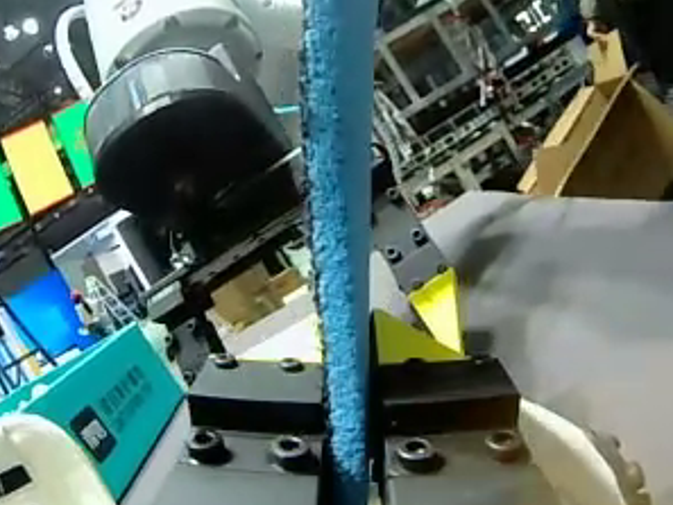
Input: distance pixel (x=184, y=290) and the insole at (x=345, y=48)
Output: About 185 mm
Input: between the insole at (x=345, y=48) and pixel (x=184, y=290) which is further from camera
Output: Pixel (x=184, y=290)
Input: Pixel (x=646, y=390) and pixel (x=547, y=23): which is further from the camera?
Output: Pixel (x=547, y=23)
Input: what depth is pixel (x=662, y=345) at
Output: About 222 mm
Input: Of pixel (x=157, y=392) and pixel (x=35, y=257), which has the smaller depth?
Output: Pixel (x=157, y=392)
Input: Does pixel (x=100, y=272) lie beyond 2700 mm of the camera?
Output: Yes
